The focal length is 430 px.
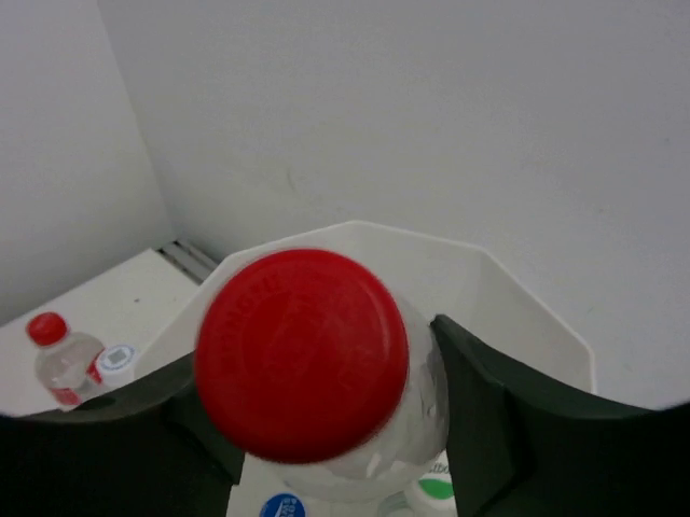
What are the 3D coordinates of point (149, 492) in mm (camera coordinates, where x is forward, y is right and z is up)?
(67, -32, -36)

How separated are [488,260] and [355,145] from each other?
19.0cm

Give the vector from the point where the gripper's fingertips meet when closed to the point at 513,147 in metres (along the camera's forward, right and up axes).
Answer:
(0.145, 0.115, 0.103)

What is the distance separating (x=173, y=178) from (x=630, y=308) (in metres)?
0.679

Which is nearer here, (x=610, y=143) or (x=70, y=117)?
(x=610, y=143)

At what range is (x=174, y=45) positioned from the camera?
20.58 inches

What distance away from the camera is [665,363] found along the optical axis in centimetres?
29.3

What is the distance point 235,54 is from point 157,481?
1.546ft

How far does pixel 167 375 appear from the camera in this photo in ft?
0.300

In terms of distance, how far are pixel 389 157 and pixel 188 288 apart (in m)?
0.414

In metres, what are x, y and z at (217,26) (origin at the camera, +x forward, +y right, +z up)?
(0.449, -0.145, 0.254)

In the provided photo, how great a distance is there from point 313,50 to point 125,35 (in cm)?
38.3

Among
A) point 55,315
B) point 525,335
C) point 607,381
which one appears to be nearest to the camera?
point 525,335

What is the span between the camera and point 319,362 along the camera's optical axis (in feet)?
0.253

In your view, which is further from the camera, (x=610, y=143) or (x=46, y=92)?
(x=46, y=92)

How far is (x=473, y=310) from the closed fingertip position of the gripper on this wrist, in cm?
16.0

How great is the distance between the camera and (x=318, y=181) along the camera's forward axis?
45.7cm

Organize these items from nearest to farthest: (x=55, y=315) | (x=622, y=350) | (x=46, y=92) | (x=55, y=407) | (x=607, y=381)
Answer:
(x=622, y=350), (x=607, y=381), (x=55, y=315), (x=55, y=407), (x=46, y=92)

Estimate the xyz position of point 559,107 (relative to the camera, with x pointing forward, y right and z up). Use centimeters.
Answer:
(26.1, 12.8, 9.7)

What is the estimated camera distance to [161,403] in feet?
0.243

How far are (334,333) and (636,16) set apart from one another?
24.7 cm

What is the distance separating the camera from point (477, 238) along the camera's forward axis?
1.156 feet

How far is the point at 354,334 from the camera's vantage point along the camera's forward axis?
0.078 meters

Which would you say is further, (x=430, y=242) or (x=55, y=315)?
(x=55, y=315)

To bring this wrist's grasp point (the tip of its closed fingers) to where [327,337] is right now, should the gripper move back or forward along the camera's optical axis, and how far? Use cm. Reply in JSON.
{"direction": "back", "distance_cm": 7.0}

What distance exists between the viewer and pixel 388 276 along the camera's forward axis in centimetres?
29.8

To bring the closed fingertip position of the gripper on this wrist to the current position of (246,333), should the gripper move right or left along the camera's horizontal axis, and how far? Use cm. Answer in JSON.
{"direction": "left", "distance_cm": 1.7}
